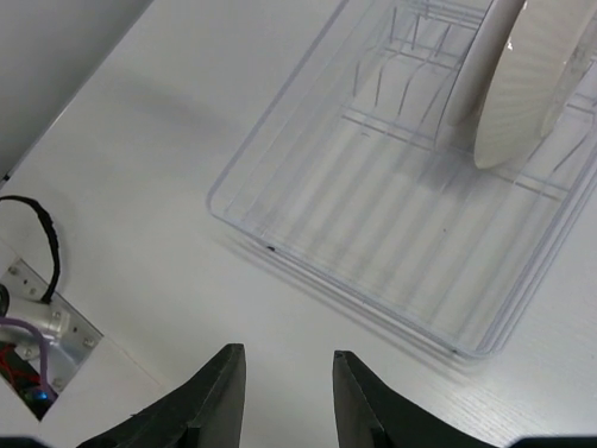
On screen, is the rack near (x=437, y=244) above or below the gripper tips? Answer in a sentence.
In the frame, the rack near (x=437, y=244) is above the gripper tips.
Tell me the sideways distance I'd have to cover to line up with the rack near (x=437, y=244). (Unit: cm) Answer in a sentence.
The left-right offset of the rack near (x=437, y=244) with respect to the end effector is 15.8 cm right.
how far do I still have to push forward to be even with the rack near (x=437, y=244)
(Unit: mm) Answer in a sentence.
For the fingertips to be even with the rack near (x=437, y=244), the arm must advance 282 mm.
